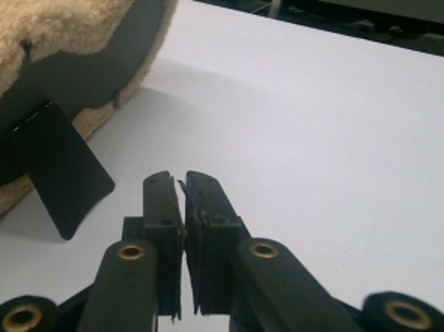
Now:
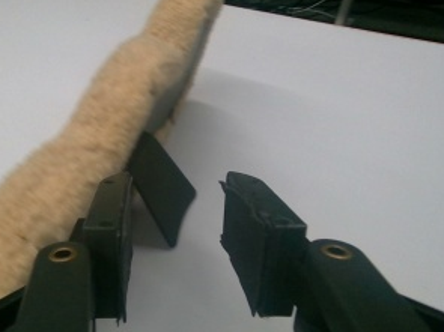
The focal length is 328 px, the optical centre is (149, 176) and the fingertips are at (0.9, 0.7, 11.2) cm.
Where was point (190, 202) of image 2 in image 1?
[105, 194]
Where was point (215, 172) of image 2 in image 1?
[144, 164]
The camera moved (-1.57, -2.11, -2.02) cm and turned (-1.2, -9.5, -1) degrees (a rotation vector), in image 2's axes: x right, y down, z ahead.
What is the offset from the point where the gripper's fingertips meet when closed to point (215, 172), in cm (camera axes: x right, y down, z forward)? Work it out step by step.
Match in image 1: (144, 164)
Lens distortion: small
Corrected for the turn = (144, 164) rotated by (1.2, 9.5, 1) degrees = (199, 157)
Shift in x = 199 - 215 = -16 px
Pixels from centre = 199 - 149 = 50 px
Depth = (focal length * move right - pixels from centre * move ahead) / shift = (328 * (-1.57) - 50 * (-2.02)) / (-16) = (-514.96 - (-101)) / (-16) = -413.96 / (-16) = 25.9 cm
Right of the camera = (x - centre x) * depth / focal length = (215 - 149) * 25.9 / 328 = 5.2 cm
Down from the camera = (y - centre y) * depth / focal length = (172 - 176) * 25.9 / 328 = -0.3 cm
Offset = (right, down, depth) - fingertips = (5.2, -0.3, 25.9) - (0.9, 0.7, 11.2) = (4.3, -1.0, 14.7) cm
Would closing now pinch that exact spot? no
